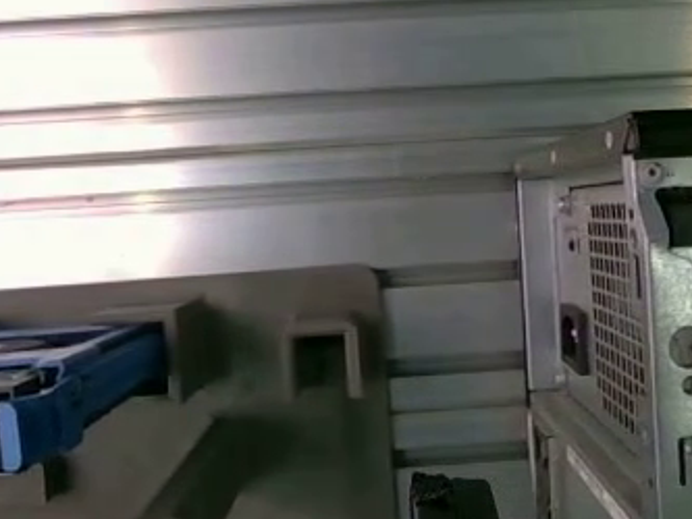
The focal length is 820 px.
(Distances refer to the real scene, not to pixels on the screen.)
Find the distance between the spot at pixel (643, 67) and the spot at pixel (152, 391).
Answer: approximately 25.0 centimetres
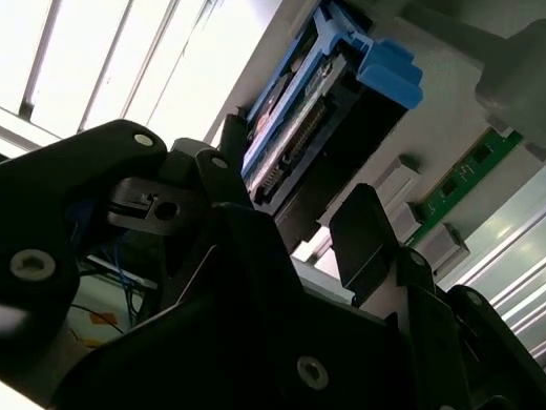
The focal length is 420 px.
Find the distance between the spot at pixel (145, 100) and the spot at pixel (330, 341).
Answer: approximately 24.0 centimetres
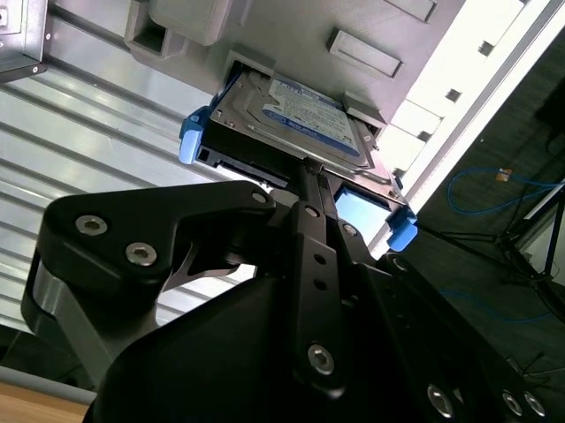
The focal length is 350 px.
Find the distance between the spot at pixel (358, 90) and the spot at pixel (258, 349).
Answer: approximately 25.5 centimetres
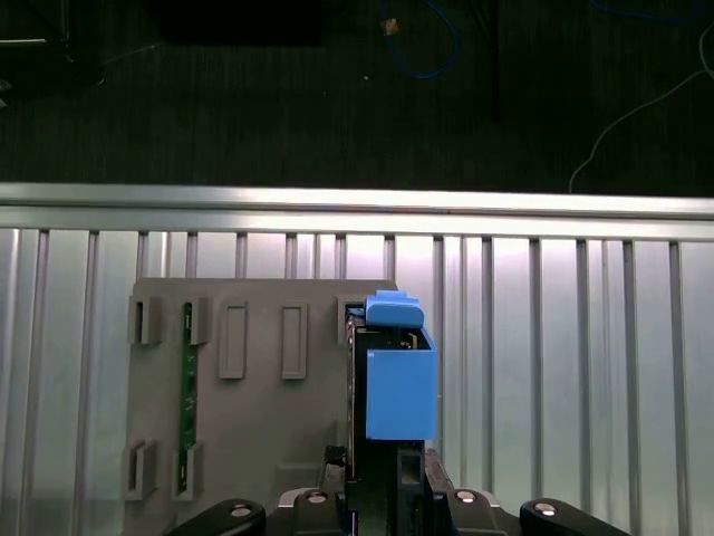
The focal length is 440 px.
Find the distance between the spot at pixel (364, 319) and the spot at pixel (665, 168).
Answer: approximately 139.7 centimetres
